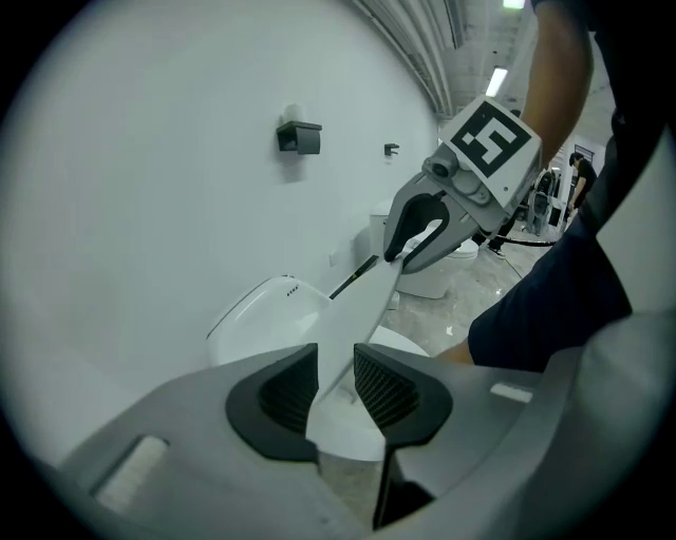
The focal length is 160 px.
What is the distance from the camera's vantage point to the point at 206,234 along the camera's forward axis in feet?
1.516

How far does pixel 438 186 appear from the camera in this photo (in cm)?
15.1

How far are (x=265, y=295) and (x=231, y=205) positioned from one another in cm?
37.3

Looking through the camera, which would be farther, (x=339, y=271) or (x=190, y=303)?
(x=339, y=271)

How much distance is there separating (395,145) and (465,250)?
47.12 inches

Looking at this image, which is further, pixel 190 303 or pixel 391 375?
pixel 190 303

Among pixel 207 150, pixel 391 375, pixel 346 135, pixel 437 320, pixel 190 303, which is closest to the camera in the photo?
pixel 391 375

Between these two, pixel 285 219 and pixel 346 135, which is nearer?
pixel 285 219

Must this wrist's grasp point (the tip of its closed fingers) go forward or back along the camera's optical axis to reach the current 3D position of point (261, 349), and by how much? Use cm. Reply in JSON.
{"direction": "forward", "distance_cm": 27.5}

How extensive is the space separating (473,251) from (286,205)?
1.096 m

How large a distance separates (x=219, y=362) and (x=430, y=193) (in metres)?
0.497

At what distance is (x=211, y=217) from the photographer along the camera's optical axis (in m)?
0.461

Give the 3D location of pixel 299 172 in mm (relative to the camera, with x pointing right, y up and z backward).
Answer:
(-184, 455, -690)

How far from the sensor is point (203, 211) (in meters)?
0.432

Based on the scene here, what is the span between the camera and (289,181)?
0.667 m

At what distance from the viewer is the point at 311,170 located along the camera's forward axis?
0.737 m

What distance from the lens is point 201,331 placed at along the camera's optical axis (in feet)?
1.646

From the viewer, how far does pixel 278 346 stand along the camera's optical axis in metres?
0.434

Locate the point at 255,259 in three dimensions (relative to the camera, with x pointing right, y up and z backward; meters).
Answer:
(-0.355, 0.030, -0.641)

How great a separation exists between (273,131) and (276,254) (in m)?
0.548

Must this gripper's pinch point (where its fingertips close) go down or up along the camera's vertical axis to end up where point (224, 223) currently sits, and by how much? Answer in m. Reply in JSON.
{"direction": "up", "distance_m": 0.215}

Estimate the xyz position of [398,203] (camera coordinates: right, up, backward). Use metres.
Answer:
(0.079, 0.083, -0.191)

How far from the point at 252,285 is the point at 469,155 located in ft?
2.520

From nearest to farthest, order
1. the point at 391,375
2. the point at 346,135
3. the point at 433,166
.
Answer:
1. the point at 391,375
2. the point at 433,166
3. the point at 346,135

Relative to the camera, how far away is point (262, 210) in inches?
23.97

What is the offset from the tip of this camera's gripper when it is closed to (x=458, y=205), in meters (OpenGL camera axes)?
(0.120, 0.119, -0.029)

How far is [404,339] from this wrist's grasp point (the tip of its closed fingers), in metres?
0.452
